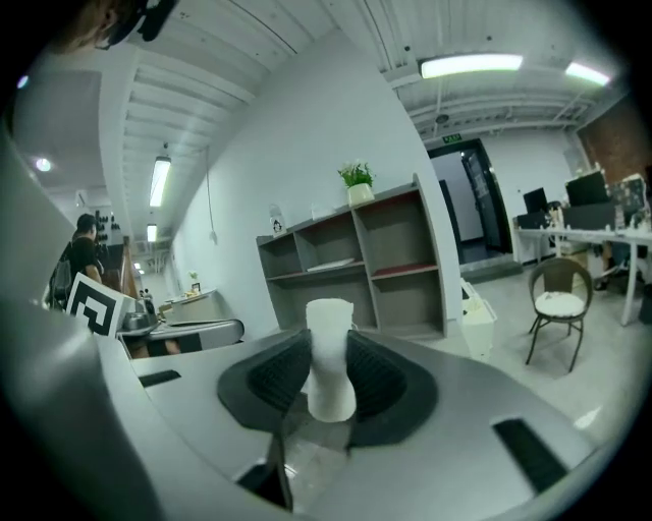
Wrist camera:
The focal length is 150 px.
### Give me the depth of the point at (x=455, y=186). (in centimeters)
Its depth is about 255.0 centimeters.

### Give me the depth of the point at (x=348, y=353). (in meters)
That's 0.100 meters.

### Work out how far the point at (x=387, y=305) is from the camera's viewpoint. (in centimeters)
66.0 centimeters, roughly.

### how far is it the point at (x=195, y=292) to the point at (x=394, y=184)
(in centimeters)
Estimated: 185.6 centimeters.

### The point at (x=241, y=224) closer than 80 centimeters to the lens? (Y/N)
N

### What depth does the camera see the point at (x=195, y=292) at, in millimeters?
Depth: 1235 millimeters.

